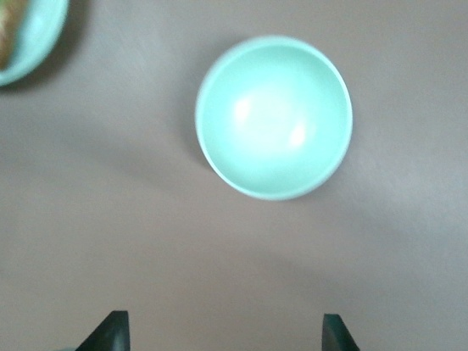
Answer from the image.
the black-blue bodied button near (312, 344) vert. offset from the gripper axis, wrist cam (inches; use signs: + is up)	no black-blue bodied button in this image
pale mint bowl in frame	yes
